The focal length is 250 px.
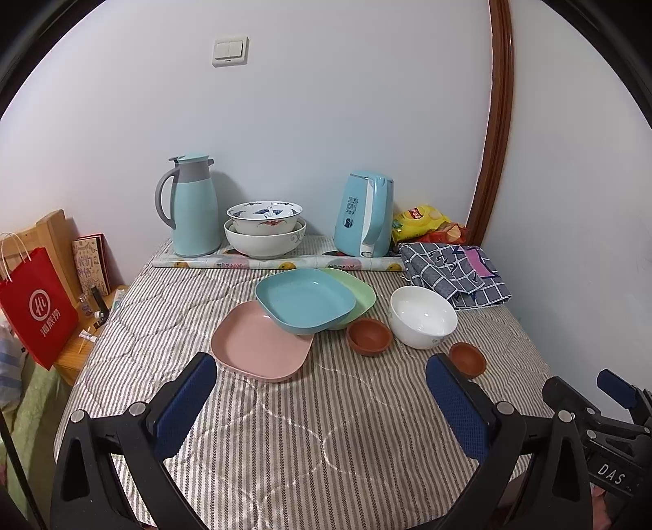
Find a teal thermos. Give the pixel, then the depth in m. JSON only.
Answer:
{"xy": [191, 204], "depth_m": 0.489}

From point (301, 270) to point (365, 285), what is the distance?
0.13 m

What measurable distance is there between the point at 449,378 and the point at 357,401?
0.25 m

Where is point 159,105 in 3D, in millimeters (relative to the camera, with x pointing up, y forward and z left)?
(478, 436, 435)

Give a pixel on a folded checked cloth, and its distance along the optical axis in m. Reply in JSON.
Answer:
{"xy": [452, 272], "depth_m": 0.533}

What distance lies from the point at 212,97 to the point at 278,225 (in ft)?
1.32

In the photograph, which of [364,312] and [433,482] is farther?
[364,312]

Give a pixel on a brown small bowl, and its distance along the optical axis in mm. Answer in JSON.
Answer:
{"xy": [368, 336], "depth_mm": 397}

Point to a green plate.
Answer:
(358, 291)

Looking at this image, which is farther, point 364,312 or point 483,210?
point 483,210

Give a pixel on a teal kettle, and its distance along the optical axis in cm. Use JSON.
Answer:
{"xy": [365, 214], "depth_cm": 54.6}

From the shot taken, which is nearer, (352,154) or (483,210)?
(352,154)

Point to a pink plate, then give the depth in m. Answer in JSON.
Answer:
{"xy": [261, 351], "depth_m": 0.358}

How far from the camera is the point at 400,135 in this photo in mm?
587

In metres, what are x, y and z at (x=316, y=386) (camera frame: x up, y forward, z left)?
(-0.139, 0.321, 0.007)

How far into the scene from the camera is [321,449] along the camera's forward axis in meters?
0.25

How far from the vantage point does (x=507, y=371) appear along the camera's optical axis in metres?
0.35

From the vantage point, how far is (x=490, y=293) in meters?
0.51

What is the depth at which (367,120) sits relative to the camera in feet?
1.83

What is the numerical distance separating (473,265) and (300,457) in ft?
1.85

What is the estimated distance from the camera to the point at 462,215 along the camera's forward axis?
2.449ft

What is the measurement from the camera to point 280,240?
512 millimetres

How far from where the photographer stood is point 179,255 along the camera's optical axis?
0.54 metres
